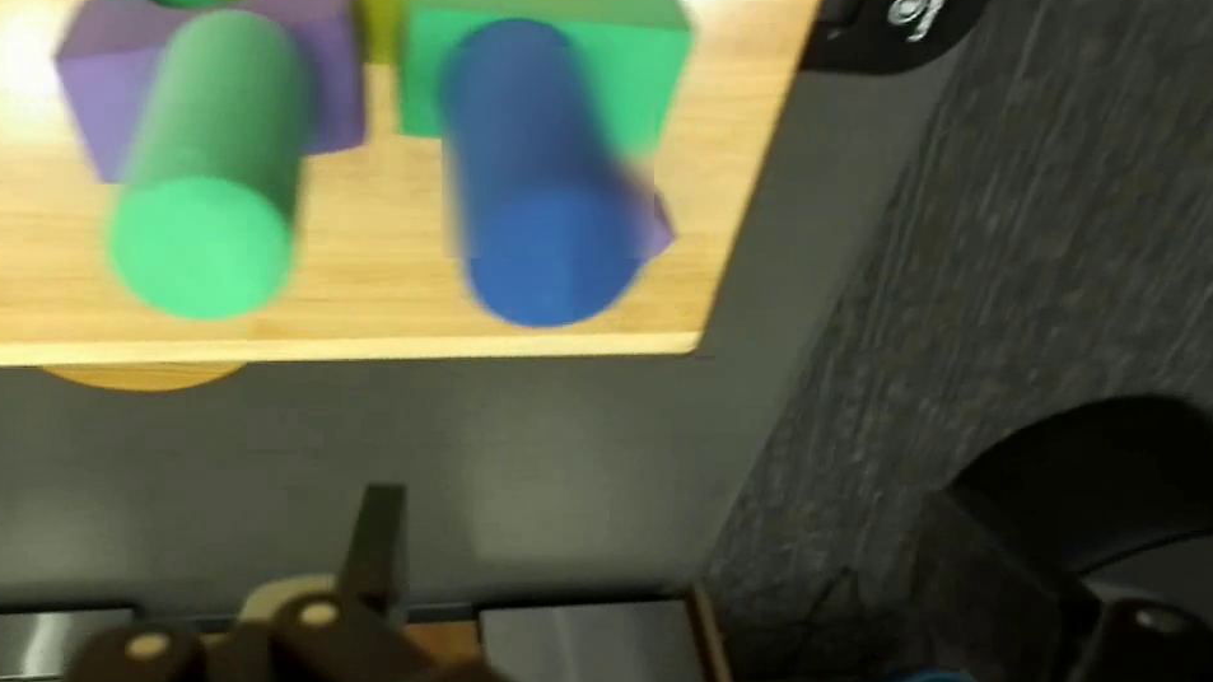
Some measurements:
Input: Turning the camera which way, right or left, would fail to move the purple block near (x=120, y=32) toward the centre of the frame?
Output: Right
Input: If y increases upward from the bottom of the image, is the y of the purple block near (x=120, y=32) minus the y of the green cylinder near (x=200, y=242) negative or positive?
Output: Positive
